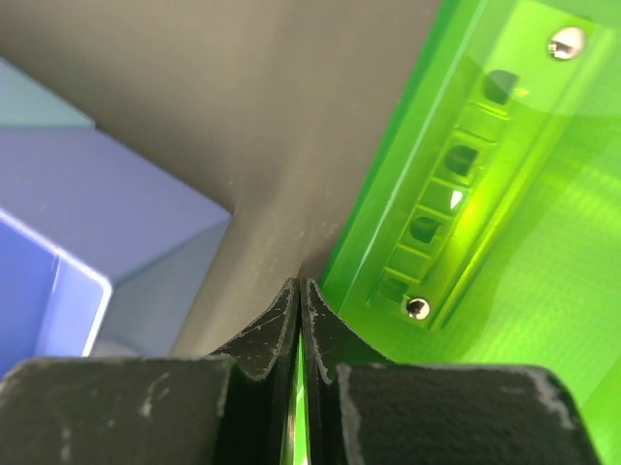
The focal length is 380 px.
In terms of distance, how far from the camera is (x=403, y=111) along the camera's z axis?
0.397 feet

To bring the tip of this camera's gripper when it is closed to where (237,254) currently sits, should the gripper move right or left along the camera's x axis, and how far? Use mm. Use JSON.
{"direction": "left", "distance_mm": 26}

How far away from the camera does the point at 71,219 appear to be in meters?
0.10

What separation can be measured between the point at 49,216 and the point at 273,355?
0.229ft

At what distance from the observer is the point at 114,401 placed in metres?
0.03

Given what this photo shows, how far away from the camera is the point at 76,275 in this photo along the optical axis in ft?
0.61

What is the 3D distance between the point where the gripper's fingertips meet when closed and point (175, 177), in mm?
68

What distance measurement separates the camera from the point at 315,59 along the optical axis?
0.13 metres

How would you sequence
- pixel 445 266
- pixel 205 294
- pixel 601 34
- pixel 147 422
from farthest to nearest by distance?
pixel 205 294
pixel 445 266
pixel 601 34
pixel 147 422

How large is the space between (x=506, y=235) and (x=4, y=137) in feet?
0.52

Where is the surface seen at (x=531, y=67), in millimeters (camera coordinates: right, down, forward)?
(59, -45, 101)

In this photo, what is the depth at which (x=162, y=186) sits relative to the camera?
14.3 centimetres

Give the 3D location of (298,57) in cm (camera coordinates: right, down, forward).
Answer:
(-0.4, -6.1, 12.9)

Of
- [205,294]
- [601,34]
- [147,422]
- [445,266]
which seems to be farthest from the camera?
[205,294]

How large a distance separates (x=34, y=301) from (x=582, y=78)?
242 mm

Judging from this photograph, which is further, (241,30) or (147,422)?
(241,30)

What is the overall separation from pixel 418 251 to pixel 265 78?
8.0cm

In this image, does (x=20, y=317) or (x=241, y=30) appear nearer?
(x=241, y=30)

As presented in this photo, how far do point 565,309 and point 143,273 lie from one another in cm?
13.0

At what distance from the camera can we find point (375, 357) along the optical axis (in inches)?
3.00

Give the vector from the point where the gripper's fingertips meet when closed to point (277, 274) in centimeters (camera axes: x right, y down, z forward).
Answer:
(-0.9, -0.4, 0.5)

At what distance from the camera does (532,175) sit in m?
0.11

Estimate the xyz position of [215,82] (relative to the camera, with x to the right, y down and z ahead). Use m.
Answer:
(-0.035, -0.057, 0.140)

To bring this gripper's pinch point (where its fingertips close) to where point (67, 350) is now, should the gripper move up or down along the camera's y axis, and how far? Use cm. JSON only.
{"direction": "down", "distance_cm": 4.2}

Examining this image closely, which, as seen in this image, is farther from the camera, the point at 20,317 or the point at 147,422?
the point at 20,317

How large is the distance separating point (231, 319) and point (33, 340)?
0.404 feet

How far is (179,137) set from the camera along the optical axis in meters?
0.15
